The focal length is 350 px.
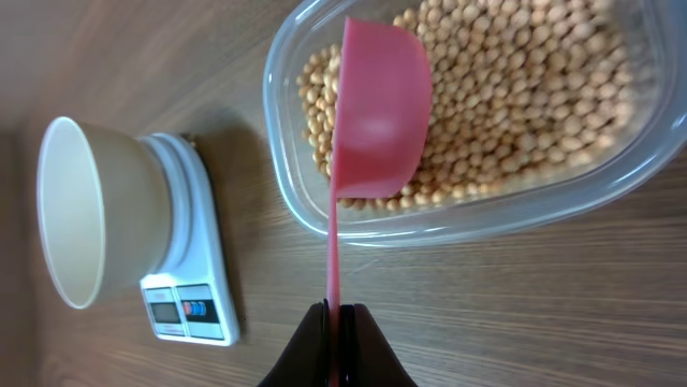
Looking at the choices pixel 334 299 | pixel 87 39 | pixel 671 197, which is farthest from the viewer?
pixel 87 39

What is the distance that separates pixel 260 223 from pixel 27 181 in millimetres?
820

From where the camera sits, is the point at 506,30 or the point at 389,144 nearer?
the point at 389,144

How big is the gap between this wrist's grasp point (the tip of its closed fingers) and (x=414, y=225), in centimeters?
5.6

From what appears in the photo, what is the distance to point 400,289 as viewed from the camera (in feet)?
0.726

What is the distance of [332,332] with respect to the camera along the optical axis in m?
0.079

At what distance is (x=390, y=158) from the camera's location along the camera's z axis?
0.123 metres

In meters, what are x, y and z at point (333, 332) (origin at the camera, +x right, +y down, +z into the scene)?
(-0.002, 0.032, 0.080)

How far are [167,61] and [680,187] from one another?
1.428 feet

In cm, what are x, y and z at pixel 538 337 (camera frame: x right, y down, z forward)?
(10.1, 7.3, 17.5)

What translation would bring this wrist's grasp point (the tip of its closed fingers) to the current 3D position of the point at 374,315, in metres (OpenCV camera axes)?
(0.023, 0.048, 0.140)

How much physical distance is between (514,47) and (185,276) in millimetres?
331

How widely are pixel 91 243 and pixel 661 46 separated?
45.4 cm

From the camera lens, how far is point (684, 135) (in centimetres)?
8.8

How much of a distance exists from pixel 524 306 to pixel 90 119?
62.9 cm

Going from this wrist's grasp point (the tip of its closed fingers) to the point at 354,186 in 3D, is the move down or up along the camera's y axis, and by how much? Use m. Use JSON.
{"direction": "up", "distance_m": 0.037}

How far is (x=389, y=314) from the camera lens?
0.228 m

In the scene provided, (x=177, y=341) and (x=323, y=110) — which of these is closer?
(x=323, y=110)

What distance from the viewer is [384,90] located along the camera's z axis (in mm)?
115

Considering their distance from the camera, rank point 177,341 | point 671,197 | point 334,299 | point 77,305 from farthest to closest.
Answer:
point 177,341
point 77,305
point 671,197
point 334,299

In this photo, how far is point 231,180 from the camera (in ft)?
1.064

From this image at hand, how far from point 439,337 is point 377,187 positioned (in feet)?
0.410

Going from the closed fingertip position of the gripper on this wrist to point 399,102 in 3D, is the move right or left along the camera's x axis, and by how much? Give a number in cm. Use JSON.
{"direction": "right", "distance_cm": 2.0}

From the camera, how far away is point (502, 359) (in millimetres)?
186

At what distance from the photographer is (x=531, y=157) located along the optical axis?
143mm

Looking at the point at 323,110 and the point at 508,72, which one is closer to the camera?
the point at 508,72

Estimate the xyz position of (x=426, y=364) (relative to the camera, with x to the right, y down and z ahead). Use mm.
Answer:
(53, 106, 213)
